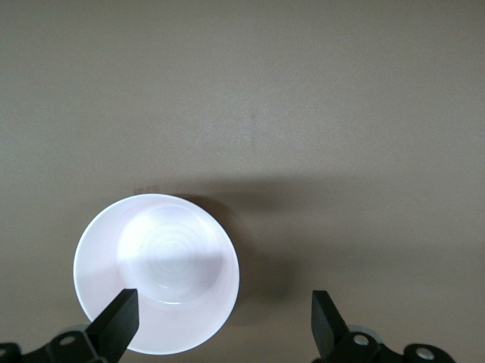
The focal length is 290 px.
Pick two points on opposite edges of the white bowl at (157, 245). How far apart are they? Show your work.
Physical span ≈ 12.1 cm
Edge pixels: (91, 222), (224, 323)
Span in pixels = sqrt((224 - 91)^2 + (323 - 222)^2) = 167 px
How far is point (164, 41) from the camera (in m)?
0.239
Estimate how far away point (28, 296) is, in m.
0.260
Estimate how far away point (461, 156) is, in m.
0.241
